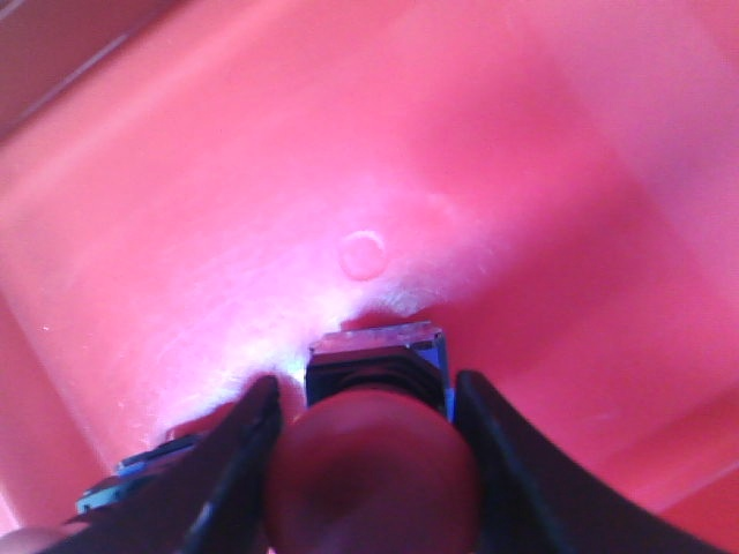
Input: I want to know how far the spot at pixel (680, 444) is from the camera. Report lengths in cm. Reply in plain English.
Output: Somewhere near 16.4 centimeters.
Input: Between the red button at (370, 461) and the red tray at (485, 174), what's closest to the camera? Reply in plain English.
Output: The red button is closer.
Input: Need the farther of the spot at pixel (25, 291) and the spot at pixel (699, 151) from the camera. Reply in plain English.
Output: the spot at pixel (25, 291)
